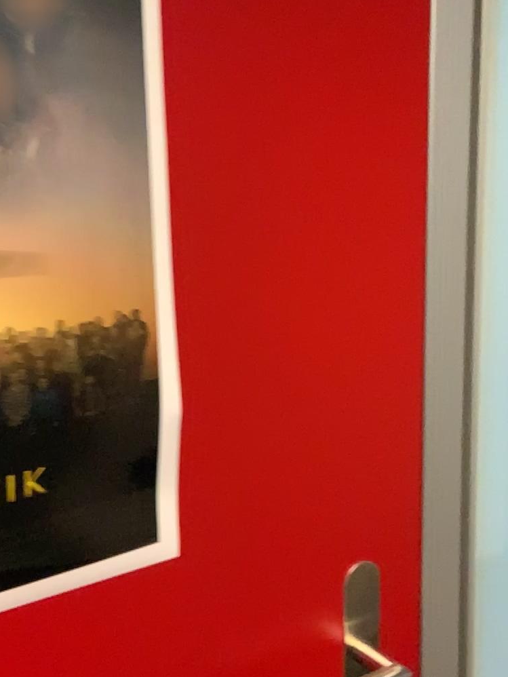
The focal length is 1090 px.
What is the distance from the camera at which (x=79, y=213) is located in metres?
0.73

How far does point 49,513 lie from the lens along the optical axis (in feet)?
2.52

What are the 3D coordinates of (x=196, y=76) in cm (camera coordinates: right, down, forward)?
(-4, -19, 77)

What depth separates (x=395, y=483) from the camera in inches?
38.1

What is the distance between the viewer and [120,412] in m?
0.78

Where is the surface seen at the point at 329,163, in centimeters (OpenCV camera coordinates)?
(6, -14, 86)

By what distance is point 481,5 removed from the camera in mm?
923

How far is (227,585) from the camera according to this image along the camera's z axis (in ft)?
2.90

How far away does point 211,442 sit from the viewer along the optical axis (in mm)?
846

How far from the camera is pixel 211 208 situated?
0.80 metres

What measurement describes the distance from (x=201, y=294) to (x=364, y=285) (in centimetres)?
16

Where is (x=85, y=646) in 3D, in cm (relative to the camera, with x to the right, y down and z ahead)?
(-12, 22, 81)

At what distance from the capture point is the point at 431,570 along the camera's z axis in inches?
39.8
